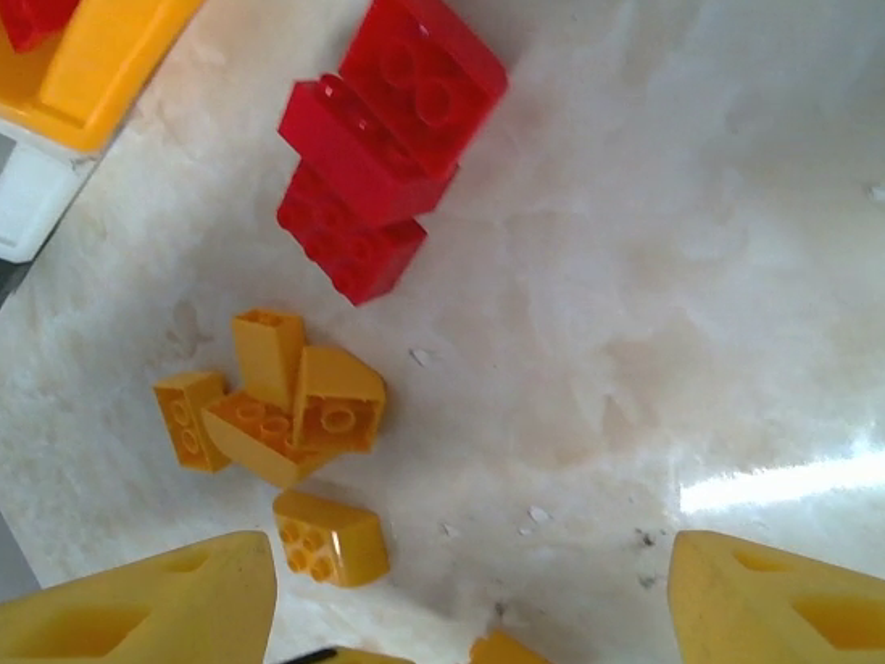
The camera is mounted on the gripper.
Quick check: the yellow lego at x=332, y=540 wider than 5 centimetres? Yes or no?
no

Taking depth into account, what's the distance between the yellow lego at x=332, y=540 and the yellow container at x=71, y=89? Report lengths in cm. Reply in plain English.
Straight-line distance, the yellow lego at x=332, y=540 to the yellow container at x=71, y=89: 21.4 centimetres.

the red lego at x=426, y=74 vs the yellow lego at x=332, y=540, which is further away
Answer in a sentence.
In this photo, of the red lego at x=426, y=74 and the yellow lego at x=332, y=540, the more distant one is the yellow lego.

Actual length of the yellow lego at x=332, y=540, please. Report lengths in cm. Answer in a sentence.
End to end, the yellow lego at x=332, y=540 spans about 5.2 centimetres.

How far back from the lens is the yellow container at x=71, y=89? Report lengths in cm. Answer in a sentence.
Measured from the camera, the yellow container at x=71, y=89 is 24.5 centimetres away.

